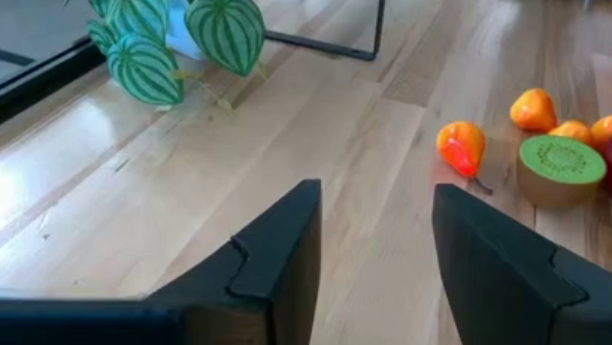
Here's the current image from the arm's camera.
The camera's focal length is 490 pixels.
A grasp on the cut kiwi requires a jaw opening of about 4.9 centimetres.
